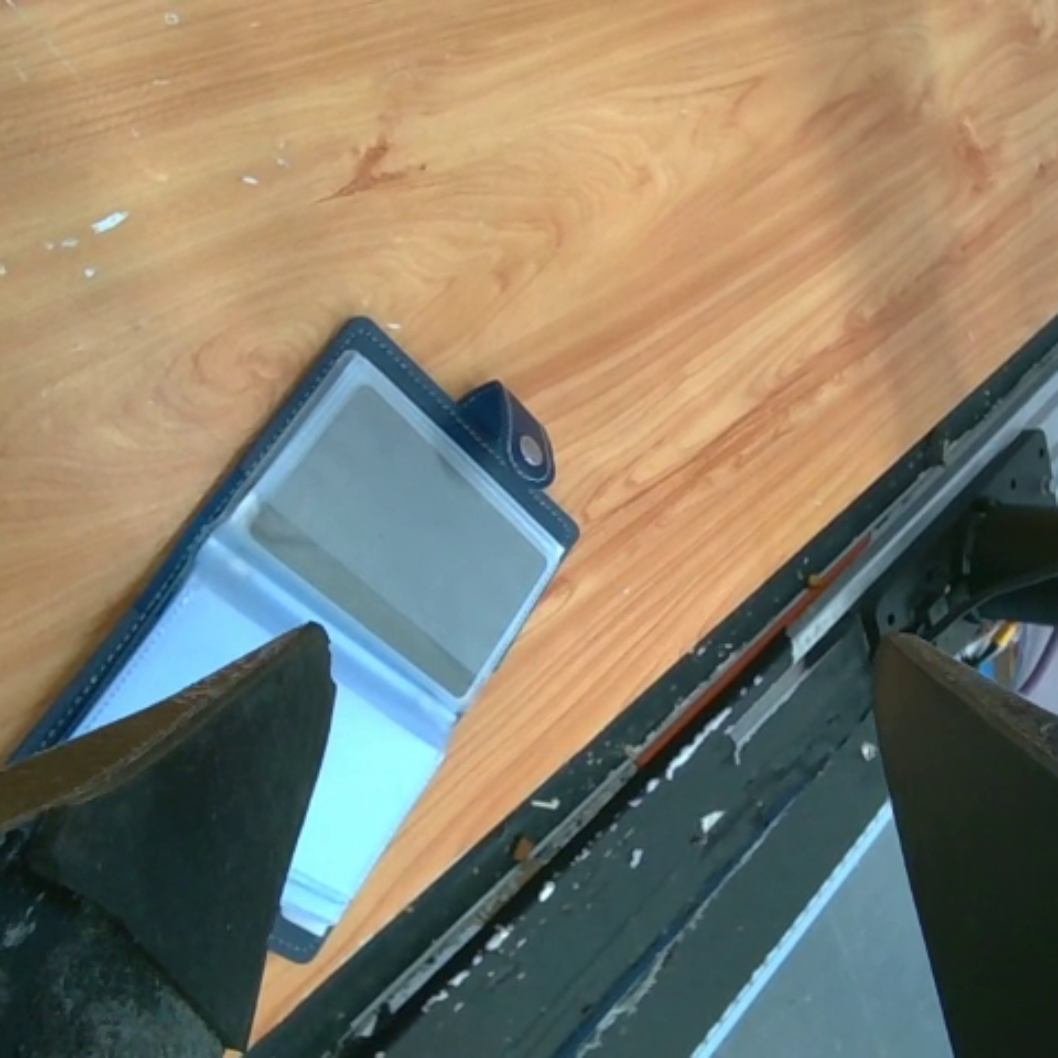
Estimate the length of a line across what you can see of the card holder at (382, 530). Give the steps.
True size: about 9.7 cm
Edge pixels: (193, 520), (457, 718)
Size in pixels = sqrt((457 - 193)^2 + (718 - 520)^2) = 330 px
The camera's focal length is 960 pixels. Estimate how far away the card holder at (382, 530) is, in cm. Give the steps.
Depth = focal length * true size / size in pixels = 960 * 9.7 / 330 = 28.2 cm
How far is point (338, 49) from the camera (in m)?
0.263
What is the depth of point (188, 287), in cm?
24.0
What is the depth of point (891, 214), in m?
0.453
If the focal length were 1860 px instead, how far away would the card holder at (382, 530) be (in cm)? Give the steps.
Depth = focal length * true size / size in pixels = 1860 * 9.7 / 330 = 54.7 cm
